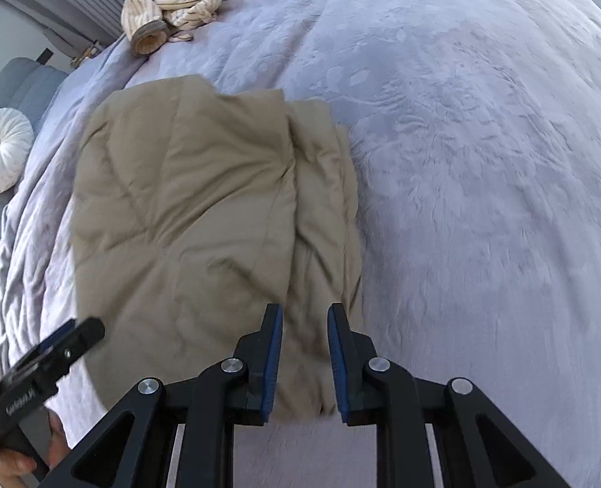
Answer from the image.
Where in the image can you see the bed cover? (490, 162)
How far does the spot at (294, 108) lie from the point of view of this shot (m)? Approx. 0.222 m
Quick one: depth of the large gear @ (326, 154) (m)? I can't answer that: there isn't a large gear in the photo.
camera to the spot at (425, 103) distance pls
Answer in m. Approx. 0.233 m
